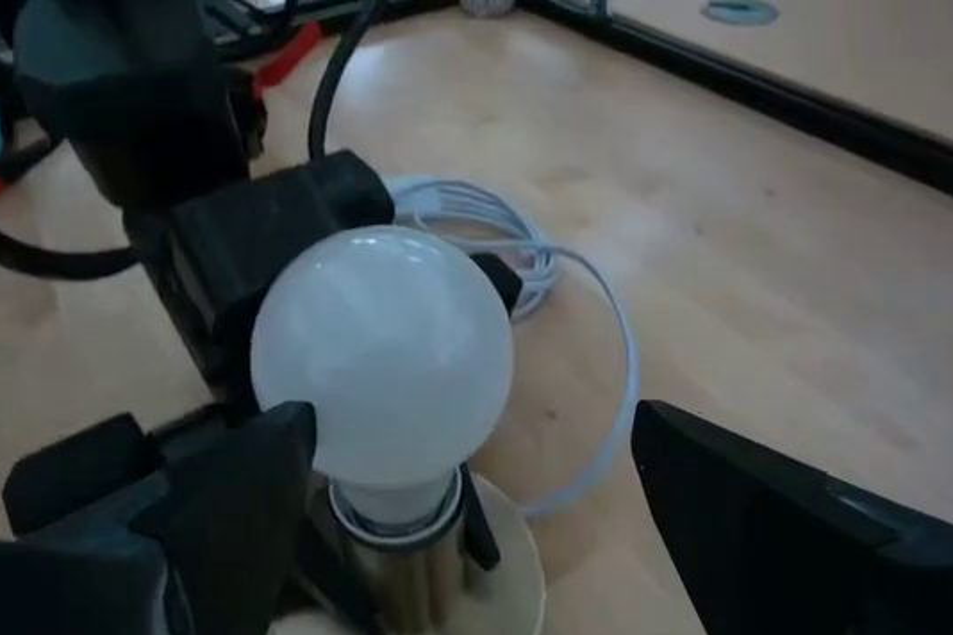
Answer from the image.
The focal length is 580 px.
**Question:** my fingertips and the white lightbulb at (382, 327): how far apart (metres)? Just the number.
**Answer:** 0.025

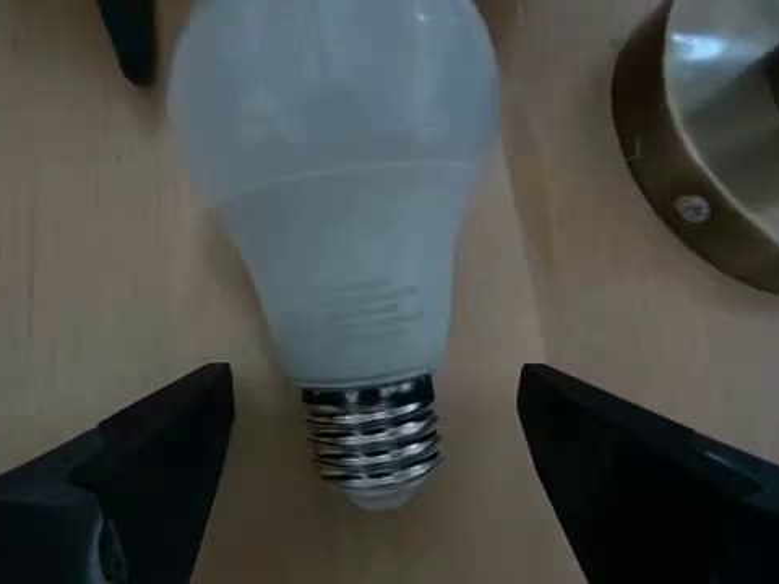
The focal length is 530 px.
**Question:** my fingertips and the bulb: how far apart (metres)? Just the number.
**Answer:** 0.060

